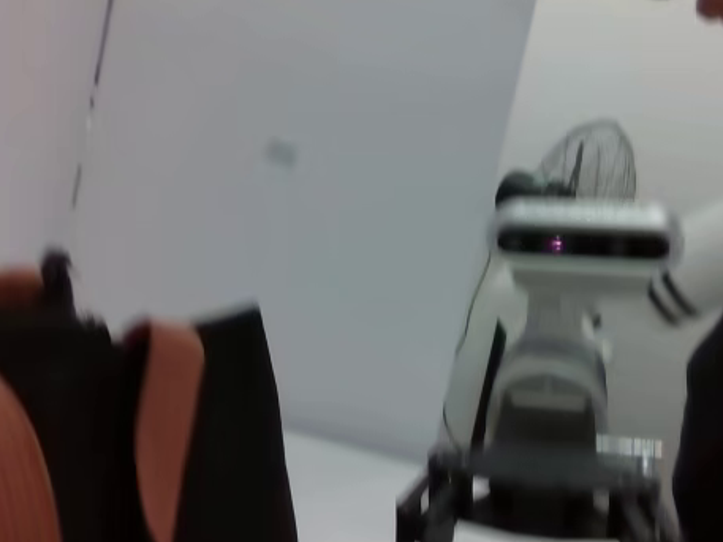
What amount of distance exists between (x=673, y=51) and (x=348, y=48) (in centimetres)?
138.7

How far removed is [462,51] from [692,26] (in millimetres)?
1372

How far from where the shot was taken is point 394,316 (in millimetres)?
936

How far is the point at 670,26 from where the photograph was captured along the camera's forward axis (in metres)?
2.086

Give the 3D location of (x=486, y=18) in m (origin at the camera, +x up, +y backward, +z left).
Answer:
(0.230, -0.882, -0.113)

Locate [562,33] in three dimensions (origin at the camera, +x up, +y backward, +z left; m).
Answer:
(0.518, -2.126, -0.437)

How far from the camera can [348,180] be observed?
928 millimetres

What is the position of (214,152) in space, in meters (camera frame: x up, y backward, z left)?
(0.118, -0.950, 0.146)

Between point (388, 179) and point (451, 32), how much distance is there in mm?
147

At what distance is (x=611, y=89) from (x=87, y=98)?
1.439m

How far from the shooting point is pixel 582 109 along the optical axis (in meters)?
2.148

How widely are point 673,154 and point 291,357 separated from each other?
1.429 m

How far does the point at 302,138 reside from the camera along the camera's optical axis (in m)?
0.931

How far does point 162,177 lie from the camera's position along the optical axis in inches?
37.95

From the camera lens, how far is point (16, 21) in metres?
0.821

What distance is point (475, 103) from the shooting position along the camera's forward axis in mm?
895

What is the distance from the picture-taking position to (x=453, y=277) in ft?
3.021

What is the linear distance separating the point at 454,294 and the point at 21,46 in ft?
1.482
